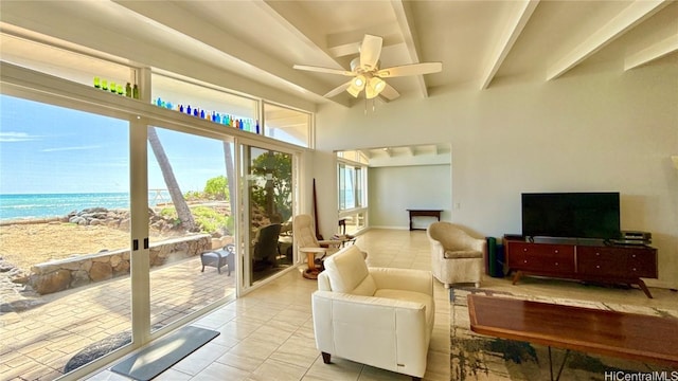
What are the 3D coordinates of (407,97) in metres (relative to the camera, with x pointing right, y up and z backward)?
(1.32, 1.79, -5.09)

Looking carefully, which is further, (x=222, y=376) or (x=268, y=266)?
(x=268, y=266)

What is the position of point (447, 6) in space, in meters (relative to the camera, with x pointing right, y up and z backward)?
(1.09, 1.85, -2.66)

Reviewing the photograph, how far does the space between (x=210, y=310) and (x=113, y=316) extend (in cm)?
106

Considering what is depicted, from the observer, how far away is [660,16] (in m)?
2.83

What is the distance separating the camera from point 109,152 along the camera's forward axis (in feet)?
8.04

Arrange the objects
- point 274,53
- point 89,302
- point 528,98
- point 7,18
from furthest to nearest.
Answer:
point 528,98 → point 274,53 → point 89,302 → point 7,18

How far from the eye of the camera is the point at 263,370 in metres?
2.24

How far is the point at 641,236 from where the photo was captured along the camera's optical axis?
3.66m

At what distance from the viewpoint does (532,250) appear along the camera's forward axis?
13.0ft

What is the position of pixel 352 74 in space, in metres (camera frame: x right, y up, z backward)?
(0.14, 1.21, -2.74)

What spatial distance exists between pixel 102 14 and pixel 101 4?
141mm

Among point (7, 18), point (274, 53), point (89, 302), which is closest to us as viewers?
point (7, 18)

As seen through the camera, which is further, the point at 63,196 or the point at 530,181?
the point at 530,181

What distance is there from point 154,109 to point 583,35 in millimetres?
4971

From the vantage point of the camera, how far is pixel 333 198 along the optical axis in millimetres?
5766

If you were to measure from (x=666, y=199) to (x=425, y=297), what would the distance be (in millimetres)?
4225

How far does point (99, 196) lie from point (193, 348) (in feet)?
5.49

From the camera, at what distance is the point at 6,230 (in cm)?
192

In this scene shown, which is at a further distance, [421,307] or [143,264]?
[143,264]

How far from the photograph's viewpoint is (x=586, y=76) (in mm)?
4082

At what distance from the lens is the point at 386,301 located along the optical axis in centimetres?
206

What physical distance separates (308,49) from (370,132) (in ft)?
7.86
